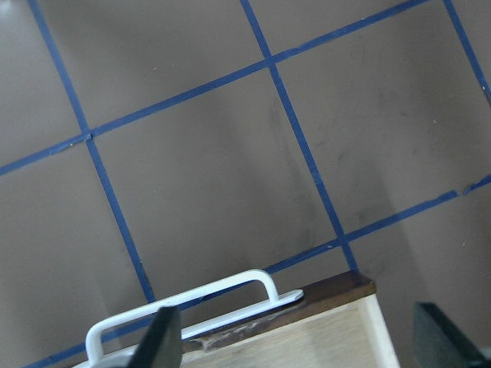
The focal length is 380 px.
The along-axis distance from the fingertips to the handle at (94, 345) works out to 15 centimetres.
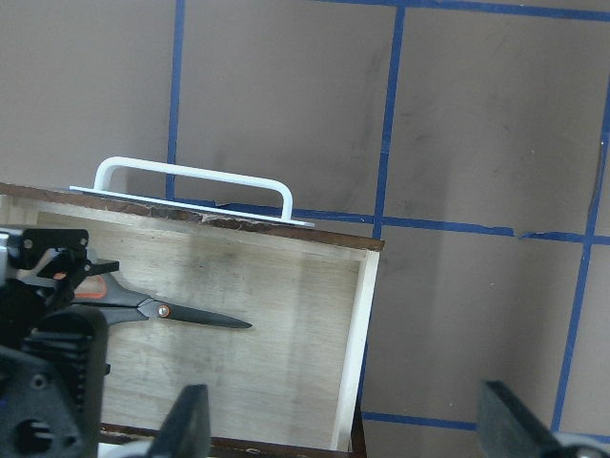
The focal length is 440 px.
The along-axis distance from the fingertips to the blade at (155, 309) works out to 23 centimetres.
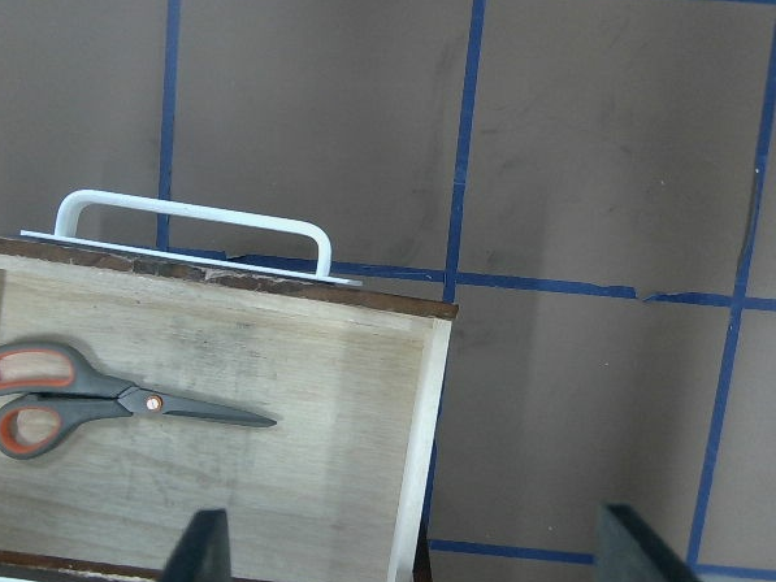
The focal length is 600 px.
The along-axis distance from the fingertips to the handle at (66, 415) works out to 22 centimetres.
